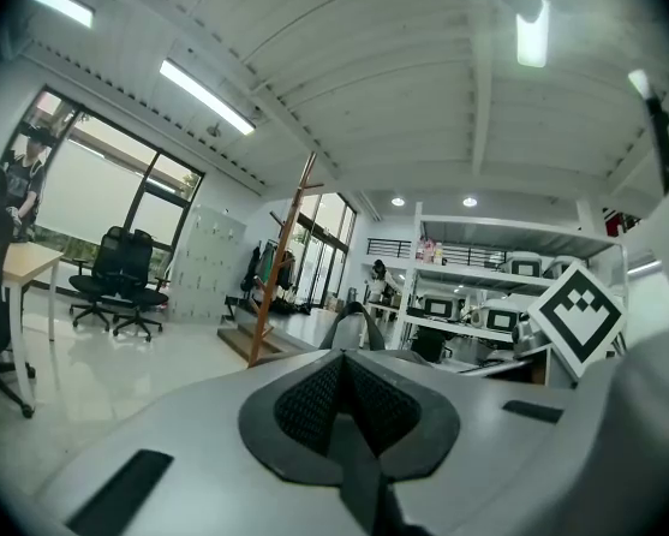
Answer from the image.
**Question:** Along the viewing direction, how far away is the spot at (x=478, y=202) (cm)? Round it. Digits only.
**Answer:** 458

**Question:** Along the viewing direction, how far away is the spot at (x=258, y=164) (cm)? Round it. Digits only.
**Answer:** 294

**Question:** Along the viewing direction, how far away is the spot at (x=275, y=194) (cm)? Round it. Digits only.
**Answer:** 361

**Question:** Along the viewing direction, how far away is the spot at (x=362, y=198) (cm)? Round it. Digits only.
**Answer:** 607

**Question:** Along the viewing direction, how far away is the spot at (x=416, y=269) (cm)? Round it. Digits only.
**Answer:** 142

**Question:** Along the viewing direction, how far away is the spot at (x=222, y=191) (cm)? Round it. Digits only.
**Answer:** 309

